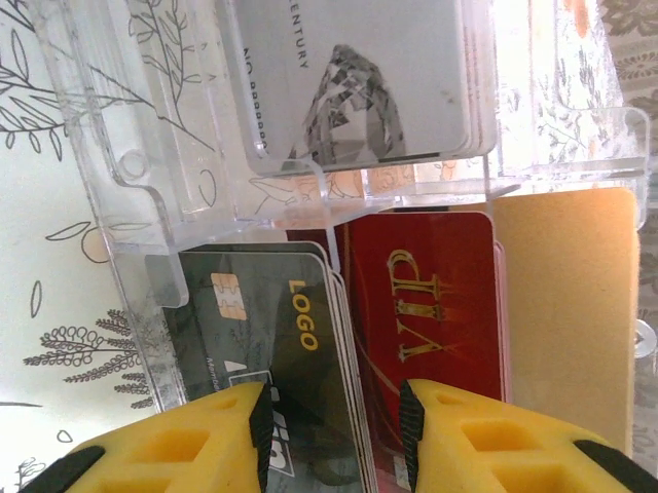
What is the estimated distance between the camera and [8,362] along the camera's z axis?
9.1 cm

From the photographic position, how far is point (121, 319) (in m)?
0.106

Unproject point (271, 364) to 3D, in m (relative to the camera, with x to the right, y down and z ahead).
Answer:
(-0.013, 0.026, 0.088)

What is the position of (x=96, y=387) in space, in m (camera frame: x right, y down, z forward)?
(-0.061, 0.037, 0.104)

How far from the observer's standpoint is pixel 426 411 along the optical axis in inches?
2.91

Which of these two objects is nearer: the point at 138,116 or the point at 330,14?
the point at 330,14

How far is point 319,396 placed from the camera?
8.4 cm

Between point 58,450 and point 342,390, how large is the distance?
76 mm

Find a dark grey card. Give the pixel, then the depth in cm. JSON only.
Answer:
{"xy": [262, 329], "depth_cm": 8.6}

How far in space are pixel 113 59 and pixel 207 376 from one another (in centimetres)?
8.4

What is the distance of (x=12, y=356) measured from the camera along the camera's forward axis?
3.59 inches

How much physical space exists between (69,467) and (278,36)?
0.078 metres

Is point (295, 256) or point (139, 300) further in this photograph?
point (139, 300)

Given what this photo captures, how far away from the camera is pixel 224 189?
0.123m

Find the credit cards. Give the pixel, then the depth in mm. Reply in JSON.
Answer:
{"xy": [309, 309], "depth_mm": 78}

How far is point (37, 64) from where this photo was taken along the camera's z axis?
0.090 meters

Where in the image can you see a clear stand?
[114, 196]

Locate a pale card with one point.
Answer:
(360, 92)

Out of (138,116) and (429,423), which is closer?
(429,423)

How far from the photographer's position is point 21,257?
9.1cm

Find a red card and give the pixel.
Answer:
[432,298]

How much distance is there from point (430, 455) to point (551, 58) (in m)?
0.301
